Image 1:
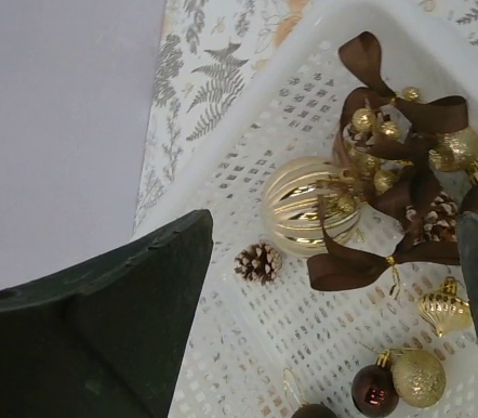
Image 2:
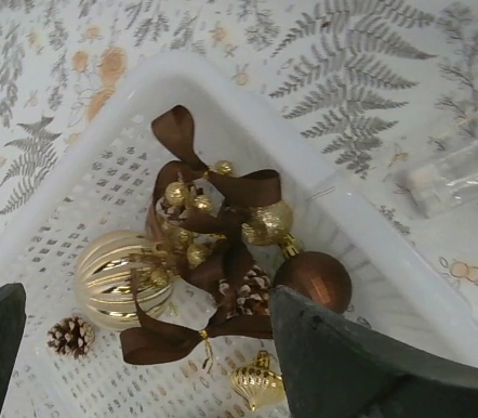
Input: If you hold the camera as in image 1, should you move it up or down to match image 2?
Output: Up.
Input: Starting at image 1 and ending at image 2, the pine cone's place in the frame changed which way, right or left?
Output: Left.
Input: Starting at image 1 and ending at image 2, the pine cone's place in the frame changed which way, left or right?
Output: Left.
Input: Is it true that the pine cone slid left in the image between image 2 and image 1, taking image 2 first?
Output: No.
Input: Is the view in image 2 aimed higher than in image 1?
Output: Yes.
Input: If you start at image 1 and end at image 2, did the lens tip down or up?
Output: Up.
